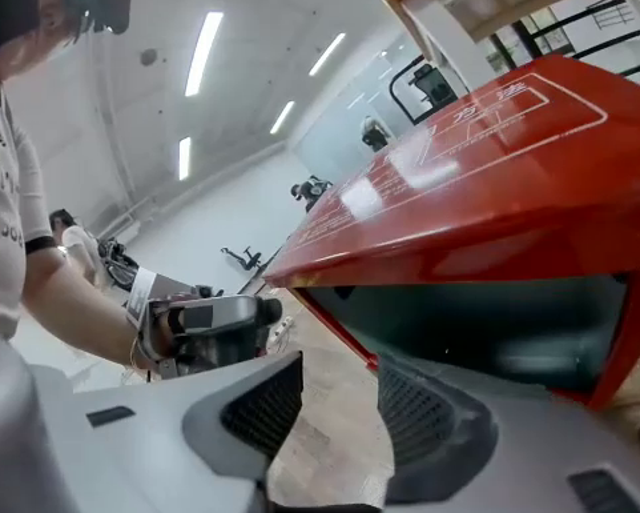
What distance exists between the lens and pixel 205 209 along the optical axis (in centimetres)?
486.6

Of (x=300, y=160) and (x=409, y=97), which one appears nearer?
(x=409, y=97)

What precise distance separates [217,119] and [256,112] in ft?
4.430

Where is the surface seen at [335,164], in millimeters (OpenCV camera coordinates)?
(469, -2879, 5955)

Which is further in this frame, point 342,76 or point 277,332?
point 342,76

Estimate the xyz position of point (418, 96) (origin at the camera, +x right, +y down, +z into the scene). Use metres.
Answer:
(2.225, -3.756, 3.627)

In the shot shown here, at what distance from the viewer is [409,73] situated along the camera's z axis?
3380 millimetres

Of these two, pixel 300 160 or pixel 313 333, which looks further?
pixel 300 160

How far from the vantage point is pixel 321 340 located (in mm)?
1025

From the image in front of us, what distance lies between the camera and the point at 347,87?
426.5 cm

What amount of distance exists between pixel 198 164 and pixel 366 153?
451.0cm

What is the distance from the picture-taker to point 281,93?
4.843 metres

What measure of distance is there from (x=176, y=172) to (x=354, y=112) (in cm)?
489.6

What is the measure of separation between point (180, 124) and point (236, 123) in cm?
183.7

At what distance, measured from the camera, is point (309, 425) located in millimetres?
618

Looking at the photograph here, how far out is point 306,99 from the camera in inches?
194.09

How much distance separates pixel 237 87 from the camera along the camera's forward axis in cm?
354.3

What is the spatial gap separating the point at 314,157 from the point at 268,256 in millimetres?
3476

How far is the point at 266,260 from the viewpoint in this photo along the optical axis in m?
5.517

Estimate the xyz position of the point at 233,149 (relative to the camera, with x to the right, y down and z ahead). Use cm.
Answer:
(-247.9, -298.5, 512.3)

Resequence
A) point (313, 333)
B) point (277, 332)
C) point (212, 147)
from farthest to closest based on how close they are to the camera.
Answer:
point (212, 147), point (277, 332), point (313, 333)

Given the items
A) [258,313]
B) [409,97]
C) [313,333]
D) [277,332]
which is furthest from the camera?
[409,97]

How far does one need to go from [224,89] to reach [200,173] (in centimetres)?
207.5
